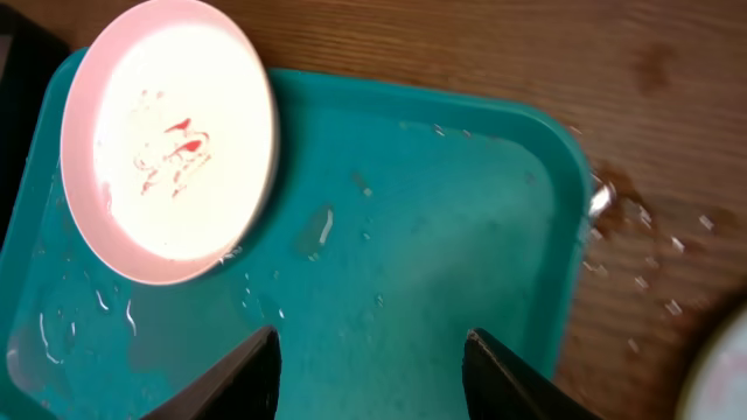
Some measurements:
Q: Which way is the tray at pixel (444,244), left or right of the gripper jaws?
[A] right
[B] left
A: A
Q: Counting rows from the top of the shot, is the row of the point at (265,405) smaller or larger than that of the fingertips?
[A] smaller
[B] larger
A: B
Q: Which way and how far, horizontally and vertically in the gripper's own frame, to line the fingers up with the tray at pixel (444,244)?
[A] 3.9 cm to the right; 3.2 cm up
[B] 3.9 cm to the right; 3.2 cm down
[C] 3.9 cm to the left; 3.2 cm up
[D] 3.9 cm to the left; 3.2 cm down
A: B
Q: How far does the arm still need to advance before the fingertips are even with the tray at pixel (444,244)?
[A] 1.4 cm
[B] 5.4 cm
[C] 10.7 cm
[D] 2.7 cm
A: C
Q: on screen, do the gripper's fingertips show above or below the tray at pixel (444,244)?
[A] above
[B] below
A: B
